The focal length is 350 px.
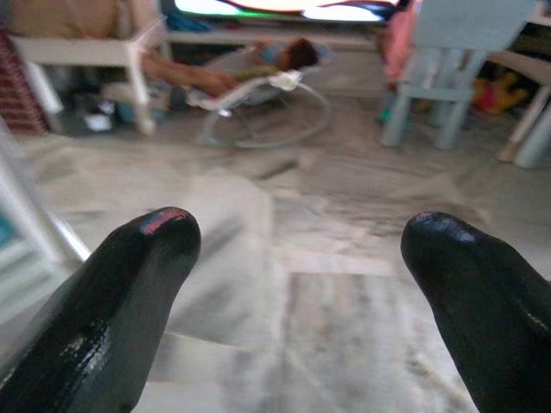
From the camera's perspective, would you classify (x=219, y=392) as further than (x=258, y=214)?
No

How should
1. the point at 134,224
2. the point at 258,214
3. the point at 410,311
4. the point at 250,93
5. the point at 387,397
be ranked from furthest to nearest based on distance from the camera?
the point at 250,93 → the point at 258,214 → the point at 410,311 → the point at 387,397 → the point at 134,224

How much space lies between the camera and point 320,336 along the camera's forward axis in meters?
0.88

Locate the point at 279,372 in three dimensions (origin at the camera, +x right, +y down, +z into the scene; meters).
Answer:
(0.000, 0.387, 0.816)

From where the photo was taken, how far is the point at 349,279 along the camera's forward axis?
3.293 ft

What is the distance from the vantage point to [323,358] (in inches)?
33.04

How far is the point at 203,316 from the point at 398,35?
1214mm

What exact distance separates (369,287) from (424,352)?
0.685 feet

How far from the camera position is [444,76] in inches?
52.47

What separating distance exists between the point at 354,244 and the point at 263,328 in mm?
397

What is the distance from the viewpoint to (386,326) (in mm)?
899

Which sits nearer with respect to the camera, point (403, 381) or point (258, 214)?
point (403, 381)

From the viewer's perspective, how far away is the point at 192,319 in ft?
2.95

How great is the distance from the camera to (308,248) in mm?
1088

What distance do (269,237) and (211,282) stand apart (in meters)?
0.24

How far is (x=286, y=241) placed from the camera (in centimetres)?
110.7

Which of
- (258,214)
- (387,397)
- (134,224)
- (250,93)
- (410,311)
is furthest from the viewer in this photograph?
(250,93)

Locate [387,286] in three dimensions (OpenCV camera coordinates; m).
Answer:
(0.305, 0.225, 0.987)

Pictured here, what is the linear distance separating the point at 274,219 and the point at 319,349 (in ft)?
1.51

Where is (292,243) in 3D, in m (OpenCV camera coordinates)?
(0.040, 0.116, 1.098)

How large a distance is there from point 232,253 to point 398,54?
0.97m

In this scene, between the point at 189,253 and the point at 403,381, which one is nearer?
the point at 189,253

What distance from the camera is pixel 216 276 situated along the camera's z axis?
999 millimetres
